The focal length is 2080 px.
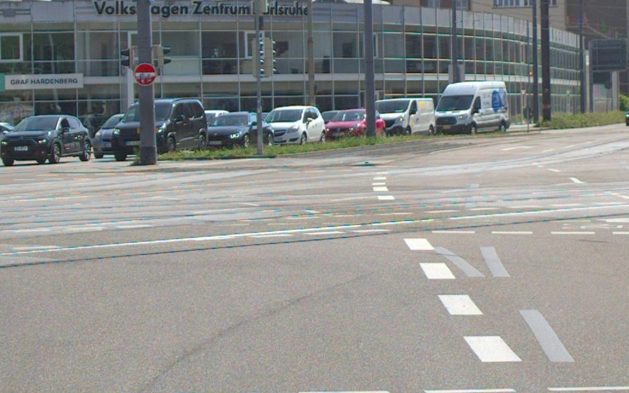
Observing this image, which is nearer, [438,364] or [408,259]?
[438,364]

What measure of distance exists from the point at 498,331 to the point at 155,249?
7.49 meters

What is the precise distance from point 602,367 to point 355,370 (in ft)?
5.02

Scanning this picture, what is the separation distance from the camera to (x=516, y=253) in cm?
2126

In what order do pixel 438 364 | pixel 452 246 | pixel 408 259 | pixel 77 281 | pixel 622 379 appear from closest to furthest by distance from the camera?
pixel 622 379
pixel 438 364
pixel 77 281
pixel 408 259
pixel 452 246

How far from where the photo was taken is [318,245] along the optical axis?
2243cm

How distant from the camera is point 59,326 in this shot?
15.0 metres

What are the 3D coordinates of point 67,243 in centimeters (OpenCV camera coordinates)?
(-277, 53, 2326)

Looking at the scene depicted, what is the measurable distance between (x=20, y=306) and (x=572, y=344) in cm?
471

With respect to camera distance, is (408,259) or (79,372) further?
(408,259)

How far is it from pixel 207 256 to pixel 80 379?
8.86m

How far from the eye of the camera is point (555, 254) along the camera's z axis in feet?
69.3

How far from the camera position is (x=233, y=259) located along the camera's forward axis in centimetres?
2049

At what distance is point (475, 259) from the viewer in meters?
20.5

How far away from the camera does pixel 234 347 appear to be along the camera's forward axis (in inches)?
547

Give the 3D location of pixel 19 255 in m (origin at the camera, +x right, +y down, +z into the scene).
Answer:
(-3.01, 0.60, 21.21)

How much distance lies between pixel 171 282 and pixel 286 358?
17.2 feet

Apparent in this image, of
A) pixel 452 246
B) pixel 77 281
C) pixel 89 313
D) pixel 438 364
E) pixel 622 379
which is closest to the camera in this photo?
pixel 622 379

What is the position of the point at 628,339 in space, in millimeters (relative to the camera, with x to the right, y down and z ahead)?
(2150, 975, 14284)

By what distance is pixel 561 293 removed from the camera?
17.6 metres

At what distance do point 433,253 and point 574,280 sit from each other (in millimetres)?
2753

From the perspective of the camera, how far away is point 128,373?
1247cm
